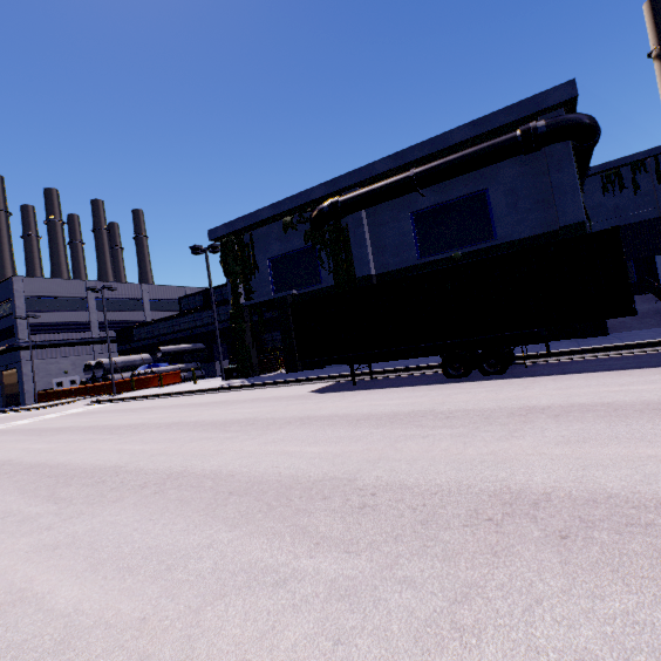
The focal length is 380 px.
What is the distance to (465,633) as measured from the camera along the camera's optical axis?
2.15m

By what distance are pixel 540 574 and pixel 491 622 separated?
1.88ft

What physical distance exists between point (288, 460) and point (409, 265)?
16.0m

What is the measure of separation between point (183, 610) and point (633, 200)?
2000 inches

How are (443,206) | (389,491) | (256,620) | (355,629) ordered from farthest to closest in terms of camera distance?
(443,206)
(389,491)
(256,620)
(355,629)

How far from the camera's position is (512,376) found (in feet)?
35.0

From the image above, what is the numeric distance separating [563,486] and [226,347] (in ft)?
136

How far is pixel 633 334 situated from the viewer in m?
14.5

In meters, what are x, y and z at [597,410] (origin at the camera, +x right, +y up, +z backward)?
(4.27, -1.28, -6.07)

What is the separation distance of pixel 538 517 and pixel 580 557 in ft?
1.92

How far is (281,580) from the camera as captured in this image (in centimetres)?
290

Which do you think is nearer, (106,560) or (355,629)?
(355,629)

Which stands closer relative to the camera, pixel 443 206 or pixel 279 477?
pixel 279 477

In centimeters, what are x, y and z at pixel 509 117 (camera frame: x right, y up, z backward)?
(791, 946, -1643)

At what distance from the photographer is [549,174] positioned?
16362mm

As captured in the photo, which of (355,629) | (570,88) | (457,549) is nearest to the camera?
(355,629)

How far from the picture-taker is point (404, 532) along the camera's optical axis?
3.31 m

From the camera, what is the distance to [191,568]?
3.27 meters

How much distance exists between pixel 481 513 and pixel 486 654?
1527 mm

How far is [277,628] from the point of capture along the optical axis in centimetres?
241

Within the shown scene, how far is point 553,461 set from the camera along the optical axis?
4344 millimetres

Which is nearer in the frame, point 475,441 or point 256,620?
point 256,620

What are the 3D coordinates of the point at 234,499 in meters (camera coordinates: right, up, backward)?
(-1.18, -2.08, -4.68)
